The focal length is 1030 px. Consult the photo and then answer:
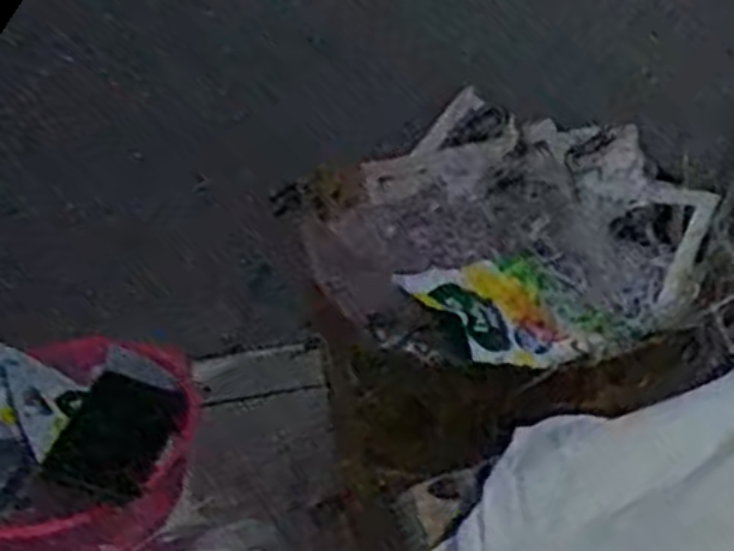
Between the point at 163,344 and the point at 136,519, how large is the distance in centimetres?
15.9

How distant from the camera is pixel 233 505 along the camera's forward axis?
0.792m

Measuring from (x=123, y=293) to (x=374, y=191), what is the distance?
0.704 ft

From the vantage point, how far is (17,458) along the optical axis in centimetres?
73.1

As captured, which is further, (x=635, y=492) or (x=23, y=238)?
(x=23, y=238)

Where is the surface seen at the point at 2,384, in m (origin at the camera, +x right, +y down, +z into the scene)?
(-0.273, 0.082, 0.786)

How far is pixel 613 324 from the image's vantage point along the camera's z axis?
70.5 centimetres

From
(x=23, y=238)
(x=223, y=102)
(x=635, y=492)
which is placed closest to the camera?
(x=635, y=492)

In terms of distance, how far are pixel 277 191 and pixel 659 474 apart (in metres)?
0.454

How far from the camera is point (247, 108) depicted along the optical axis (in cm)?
70.9

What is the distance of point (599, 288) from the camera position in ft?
2.386

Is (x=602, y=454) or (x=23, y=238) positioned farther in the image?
(x=23, y=238)

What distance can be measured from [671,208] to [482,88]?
168mm

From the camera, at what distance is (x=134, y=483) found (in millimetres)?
767

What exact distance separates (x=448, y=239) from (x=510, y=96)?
13.8 centimetres

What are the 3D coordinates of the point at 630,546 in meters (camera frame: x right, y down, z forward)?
(0.100, 0.102, 0.387)

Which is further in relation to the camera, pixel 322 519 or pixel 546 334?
pixel 322 519

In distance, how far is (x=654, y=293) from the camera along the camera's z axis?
0.712 m

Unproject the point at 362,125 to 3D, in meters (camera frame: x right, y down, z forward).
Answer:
(-0.004, -0.115, 0.789)

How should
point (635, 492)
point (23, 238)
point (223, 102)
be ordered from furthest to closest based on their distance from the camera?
point (23, 238) → point (223, 102) → point (635, 492)

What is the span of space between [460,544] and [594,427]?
8.4 centimetres

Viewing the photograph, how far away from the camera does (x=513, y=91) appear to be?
805 millimetres

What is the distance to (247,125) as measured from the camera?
731 millimetres
